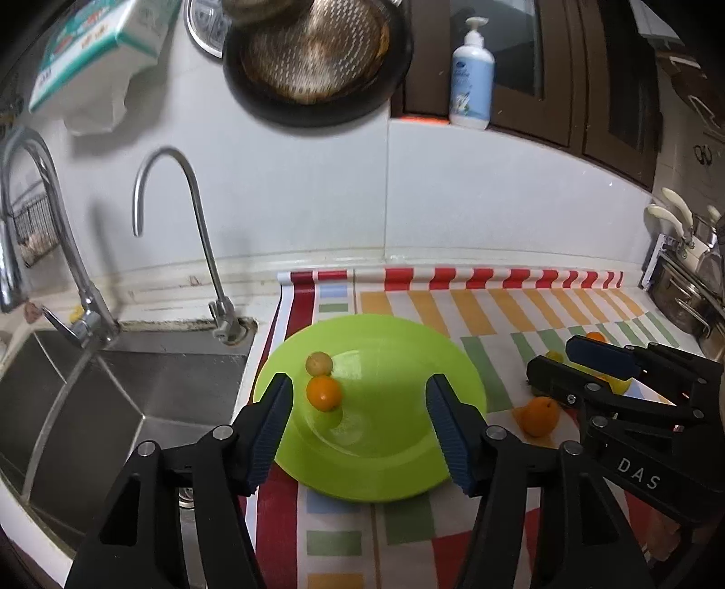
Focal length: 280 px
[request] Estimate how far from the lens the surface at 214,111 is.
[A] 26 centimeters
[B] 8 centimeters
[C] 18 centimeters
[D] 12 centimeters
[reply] A
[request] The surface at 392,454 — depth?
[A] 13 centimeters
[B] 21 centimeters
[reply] B
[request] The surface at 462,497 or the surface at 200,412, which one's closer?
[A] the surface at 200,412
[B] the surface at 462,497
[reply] B
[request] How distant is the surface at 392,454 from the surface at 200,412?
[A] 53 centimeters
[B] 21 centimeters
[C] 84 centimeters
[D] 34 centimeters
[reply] B
